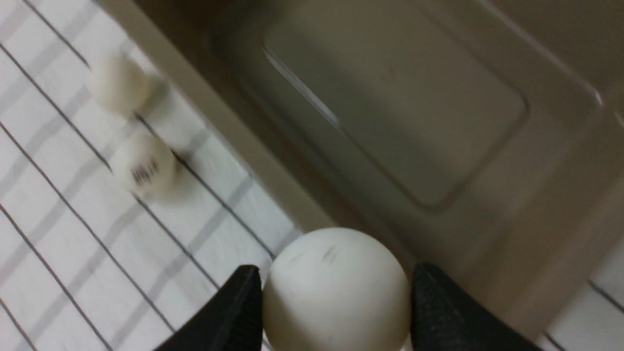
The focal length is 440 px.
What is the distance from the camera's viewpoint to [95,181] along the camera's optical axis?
0.318m

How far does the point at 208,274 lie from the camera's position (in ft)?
0.961

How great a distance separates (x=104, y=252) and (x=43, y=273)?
47 millimetres

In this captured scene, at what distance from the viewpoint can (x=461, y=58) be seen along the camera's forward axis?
30.0cm

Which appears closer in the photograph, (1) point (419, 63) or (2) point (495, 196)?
(2) point (495, 196)

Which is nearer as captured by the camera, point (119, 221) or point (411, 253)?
point (411, 253)

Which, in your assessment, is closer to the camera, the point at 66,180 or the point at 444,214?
the point at 444,214

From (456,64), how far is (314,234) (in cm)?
22.4

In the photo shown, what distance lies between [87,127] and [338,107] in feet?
0.609

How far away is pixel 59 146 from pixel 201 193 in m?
0.117

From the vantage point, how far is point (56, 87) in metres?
0.337

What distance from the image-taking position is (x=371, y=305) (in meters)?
0.102

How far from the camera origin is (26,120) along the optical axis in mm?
336

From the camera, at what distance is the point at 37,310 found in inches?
11.99

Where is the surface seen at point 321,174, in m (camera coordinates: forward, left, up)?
(0.293, 0.000, 0.006)

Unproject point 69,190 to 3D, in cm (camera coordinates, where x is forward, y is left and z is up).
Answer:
(32.0, 18.1, -0.5)

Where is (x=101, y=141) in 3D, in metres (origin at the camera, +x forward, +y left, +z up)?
(0.324, 0.161, 0.031)

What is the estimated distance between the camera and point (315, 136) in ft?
0.989

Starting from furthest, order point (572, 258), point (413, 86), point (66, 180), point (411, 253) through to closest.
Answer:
point (66, 180), point (413, 86), point (411, 253), point (572, 258)

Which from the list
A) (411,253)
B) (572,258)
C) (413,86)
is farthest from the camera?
(413,86)

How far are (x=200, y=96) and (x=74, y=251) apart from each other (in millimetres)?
170

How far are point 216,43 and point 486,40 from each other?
0.191 m

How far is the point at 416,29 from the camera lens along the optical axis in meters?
0.308
